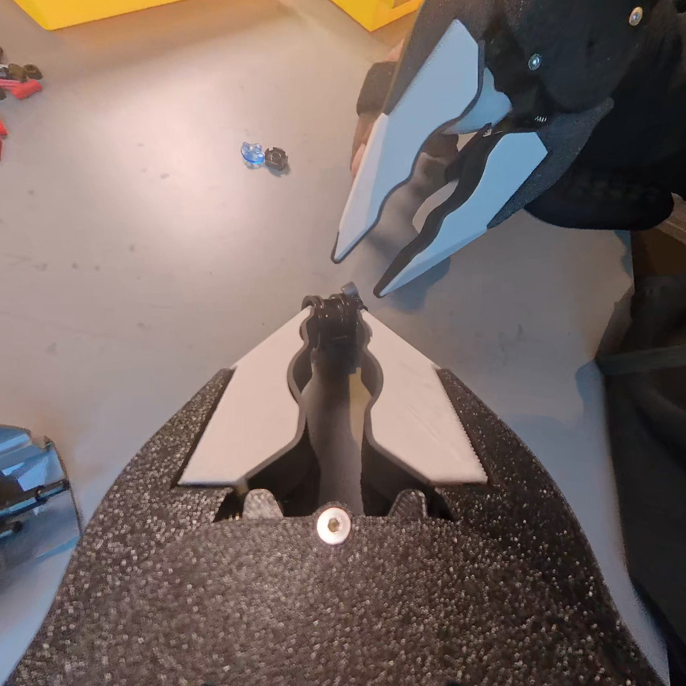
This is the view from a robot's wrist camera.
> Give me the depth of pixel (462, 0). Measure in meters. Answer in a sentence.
The z-distance from the camera to pixel (462, 0) is 0.109 m.
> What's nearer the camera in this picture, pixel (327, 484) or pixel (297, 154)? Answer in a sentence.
Of the two, pixel (327, 484) and pixel (297, 154), the one nearest the camera is pixel (327, 484).
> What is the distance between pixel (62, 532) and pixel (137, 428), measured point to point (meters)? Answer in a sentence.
The direct distance between pixel (62, 532) and pixel (137, 428) works out to 0.044 m.
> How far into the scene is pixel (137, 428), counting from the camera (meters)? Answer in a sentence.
Pixel (137, 428) lies at roughly 0.135 m from the camera.
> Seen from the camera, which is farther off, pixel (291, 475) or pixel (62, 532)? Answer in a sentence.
Comparing pixel (291, 475) with pixel (62, 532), the object at greater depth is pixel (62, 532).
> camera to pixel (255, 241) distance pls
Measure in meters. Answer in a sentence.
Pixel (255, 241) lies at roughly 0.180 m from the camera.
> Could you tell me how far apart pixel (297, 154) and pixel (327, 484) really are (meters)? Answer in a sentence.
Measured point to point, pixel (297, 154) and pixel (327, 484) are 0.219 m apart.
